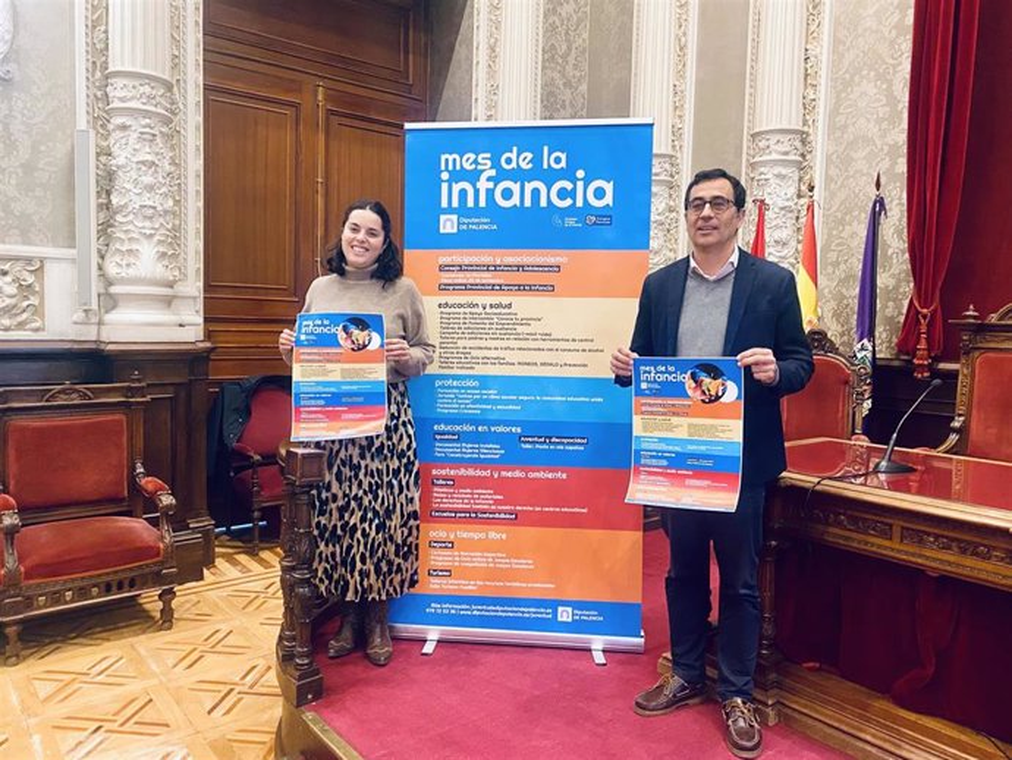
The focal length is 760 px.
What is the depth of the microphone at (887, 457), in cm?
229.7
